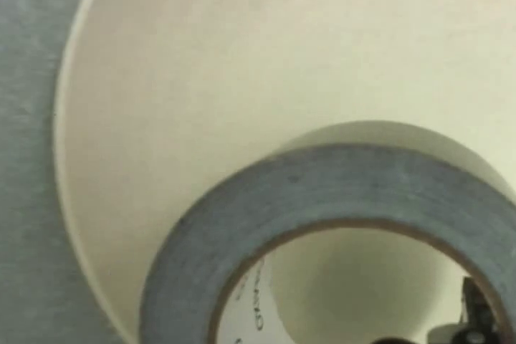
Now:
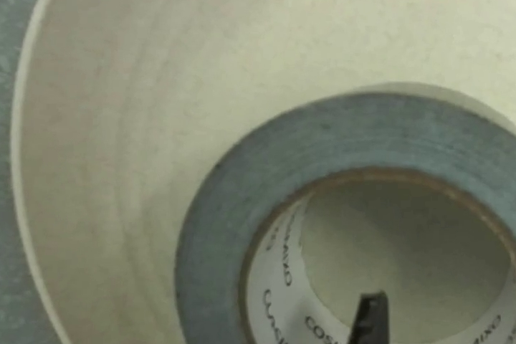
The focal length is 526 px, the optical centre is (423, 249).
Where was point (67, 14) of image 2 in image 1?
[88, 61]
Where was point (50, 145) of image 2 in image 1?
[85, 172]
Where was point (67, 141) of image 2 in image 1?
[98, 167]
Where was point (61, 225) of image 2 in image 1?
[102, 238]
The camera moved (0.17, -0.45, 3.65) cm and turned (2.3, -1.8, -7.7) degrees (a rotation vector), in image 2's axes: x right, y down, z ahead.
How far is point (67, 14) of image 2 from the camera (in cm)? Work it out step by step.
In image 1: (88, 61)
Lens distortion: small
With the camera's turn undone = (88, 61) rotated by (-2.3, 1.8, 7.7) degrees = (141, 47)
Disparity in x = 141 - 67 = 74 px
Pixels from centre = 141 - 423 = -282 px
Depth = (focal length * move right - pixels from centre * move ahead) / disparity = (526 * 0.17 - (-282) * 3.65) / 74 = (89.42 - (-1029.3)) / 74 = 1118.72 / 74 = 15.1 cm
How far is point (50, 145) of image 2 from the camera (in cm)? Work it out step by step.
In image 1: (85, 172)
Lens distortion: small
With the camera's turn undone = (85, 172) rotated by (-2.3, 1.8, 7.7) degrees = (121, 152)
Disparity in x = 121 - 50 = 71 px
Pixels from centre = 121 - 423 = -302 px
Depth = (focal length * move right - pixels from centre * move ahead) / disparity = (526 * 0.17 - (-302) * 3.65) / 71 = (89.42 - (-1102.3)) / 71 = 1191.72 / 71 = 16.8 cm
